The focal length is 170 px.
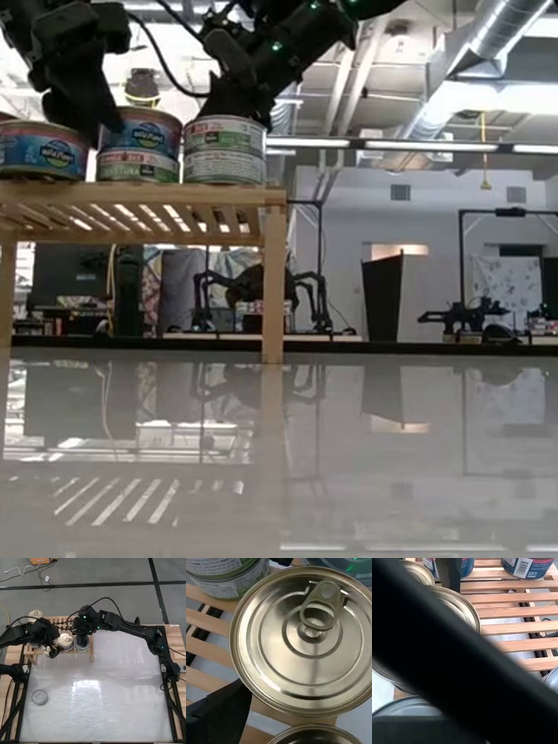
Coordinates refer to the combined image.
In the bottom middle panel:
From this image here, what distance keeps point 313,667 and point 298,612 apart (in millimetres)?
32

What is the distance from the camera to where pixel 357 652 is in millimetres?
91

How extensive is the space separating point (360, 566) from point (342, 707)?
10.1 centimetres

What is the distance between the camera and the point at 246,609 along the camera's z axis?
0.099 m

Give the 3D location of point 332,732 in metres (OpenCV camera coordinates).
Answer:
(0.033, 0.051, 0.103)

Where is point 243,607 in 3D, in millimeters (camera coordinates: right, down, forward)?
(-20, -24, 99)

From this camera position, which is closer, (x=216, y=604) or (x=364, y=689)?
(x=364, y=689)

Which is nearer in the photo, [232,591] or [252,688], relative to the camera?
[252,688]

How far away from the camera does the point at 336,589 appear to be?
9.4 centimetres

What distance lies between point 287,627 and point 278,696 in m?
0.038

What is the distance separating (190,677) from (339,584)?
0.509 ft

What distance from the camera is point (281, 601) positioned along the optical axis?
100 mm

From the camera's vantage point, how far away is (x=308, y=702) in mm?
87

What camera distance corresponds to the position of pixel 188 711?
0.065 m

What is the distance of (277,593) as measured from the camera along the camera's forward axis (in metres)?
0.101

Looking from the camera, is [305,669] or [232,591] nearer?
[305,669]

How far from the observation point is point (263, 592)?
100 millimetres
